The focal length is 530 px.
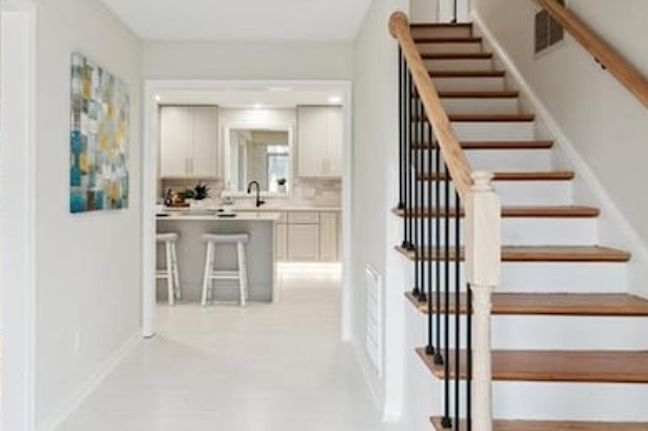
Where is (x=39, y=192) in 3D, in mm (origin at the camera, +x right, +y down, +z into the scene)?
(-1333, -109, 2382)

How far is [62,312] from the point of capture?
8.83 feet

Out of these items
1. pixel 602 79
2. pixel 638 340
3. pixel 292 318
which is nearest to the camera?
pixel 638 340

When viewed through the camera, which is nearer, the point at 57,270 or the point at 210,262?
the point at 57,270

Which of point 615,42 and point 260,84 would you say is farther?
point 260,84

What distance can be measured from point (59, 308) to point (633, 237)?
2.70 m

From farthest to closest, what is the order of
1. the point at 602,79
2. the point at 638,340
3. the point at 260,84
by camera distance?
the point at 260,84
the point at 602,79
the point at 638,340

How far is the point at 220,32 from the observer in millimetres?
3917

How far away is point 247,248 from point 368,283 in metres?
2.44

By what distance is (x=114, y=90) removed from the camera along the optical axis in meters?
3.39

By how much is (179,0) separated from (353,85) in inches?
60.3

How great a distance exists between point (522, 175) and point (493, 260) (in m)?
1.37

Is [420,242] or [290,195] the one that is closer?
[420,242]

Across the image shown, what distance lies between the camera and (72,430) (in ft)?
8.38

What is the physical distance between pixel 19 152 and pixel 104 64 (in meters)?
1.23

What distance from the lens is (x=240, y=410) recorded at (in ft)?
9.32

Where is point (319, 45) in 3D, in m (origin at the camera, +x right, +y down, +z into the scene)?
(-0.05, -1.37, 4.22)

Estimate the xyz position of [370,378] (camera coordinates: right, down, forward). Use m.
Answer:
(0.27, 0.97, 3.23)

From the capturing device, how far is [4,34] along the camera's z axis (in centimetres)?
226

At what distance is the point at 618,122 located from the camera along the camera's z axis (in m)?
2.44

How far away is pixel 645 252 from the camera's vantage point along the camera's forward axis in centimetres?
228

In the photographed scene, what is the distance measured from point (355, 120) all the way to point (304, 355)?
1.79 meters

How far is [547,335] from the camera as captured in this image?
2.14 meters
